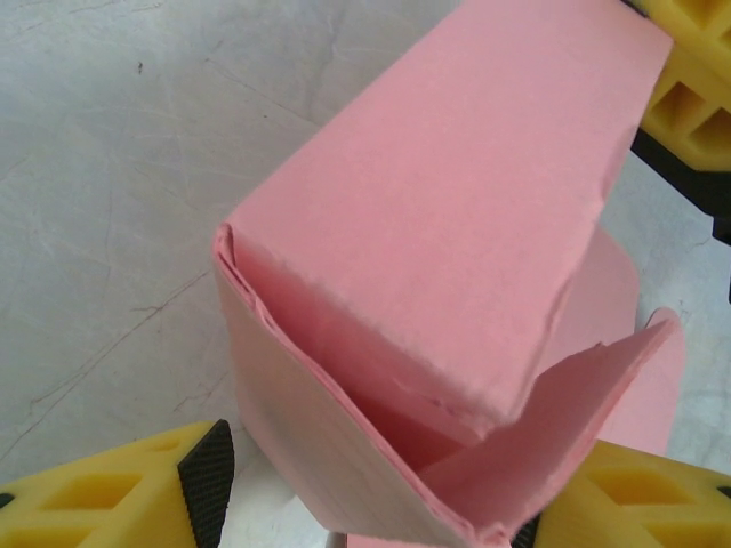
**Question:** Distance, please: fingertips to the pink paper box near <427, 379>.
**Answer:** 4.9 cm

